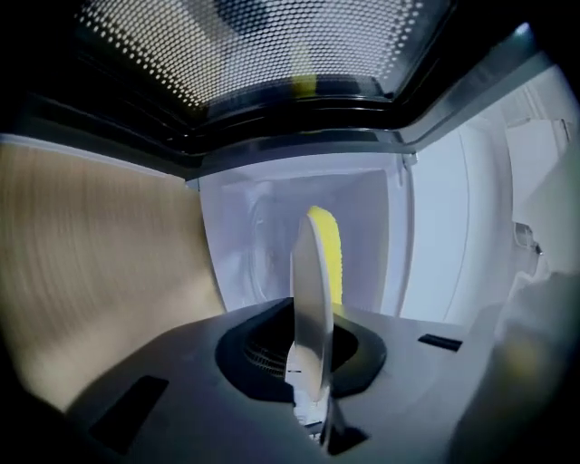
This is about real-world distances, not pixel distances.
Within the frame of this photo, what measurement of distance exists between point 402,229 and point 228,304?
219 mm

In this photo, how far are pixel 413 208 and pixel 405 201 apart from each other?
0.040 ft

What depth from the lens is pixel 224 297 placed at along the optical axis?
5.97 inches

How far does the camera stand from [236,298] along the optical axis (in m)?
0.156

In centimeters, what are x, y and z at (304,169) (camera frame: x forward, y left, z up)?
(12.2, -1.2, 5.9)

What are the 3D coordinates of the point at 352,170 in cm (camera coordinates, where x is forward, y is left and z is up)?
(11.7, -5.8, 5.7)

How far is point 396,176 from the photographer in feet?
0.358

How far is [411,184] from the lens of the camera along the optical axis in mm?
104

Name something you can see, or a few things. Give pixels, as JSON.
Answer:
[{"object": "plate", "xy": [311, 300]}, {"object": "corn", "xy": [329, 246]}]

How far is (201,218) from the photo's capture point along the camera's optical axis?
0.142 meters

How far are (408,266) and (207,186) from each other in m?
0.239

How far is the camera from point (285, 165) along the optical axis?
0.120 metres

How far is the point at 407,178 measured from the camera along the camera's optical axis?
104 mm

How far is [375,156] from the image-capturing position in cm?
10.2
